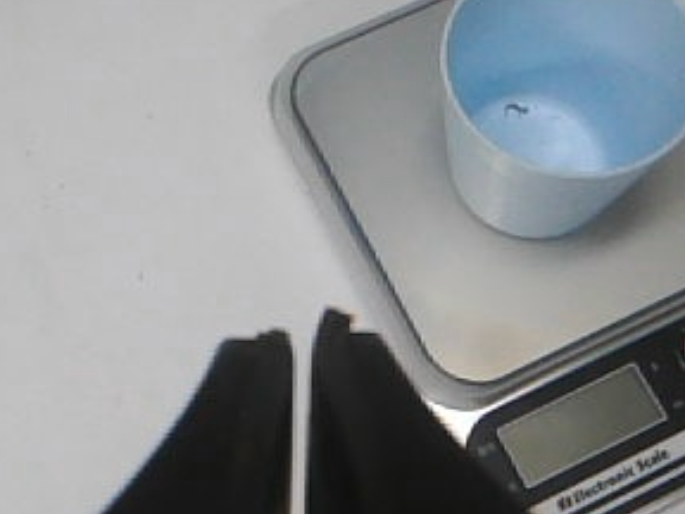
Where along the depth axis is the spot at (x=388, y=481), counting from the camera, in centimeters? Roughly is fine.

approx. 9 cm

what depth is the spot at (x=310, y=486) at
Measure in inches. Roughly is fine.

approx. 5 in

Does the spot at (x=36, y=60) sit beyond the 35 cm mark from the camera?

yes

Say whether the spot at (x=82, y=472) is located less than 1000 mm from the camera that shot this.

yes

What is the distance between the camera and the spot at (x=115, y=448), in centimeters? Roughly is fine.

approx. 42 cm

